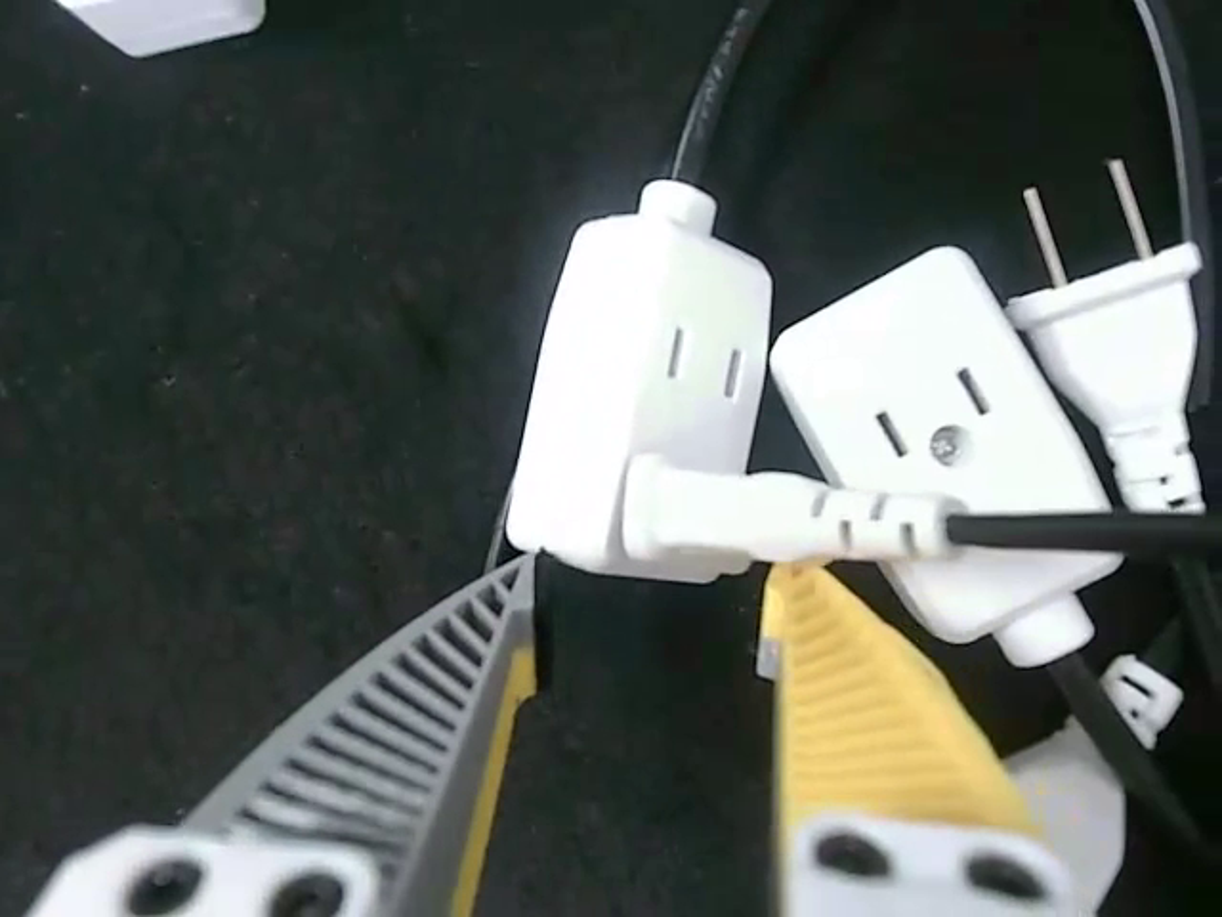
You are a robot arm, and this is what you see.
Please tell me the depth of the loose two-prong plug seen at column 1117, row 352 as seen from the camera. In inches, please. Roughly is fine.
5 in or so.
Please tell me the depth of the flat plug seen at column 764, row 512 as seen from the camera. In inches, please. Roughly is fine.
4 in or so.
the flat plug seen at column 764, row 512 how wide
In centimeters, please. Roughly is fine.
Just about 1 cm.
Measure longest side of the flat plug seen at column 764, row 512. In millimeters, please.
41 mm or so.
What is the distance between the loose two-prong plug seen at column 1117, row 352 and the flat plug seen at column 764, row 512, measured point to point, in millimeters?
It comes to 61 mm.
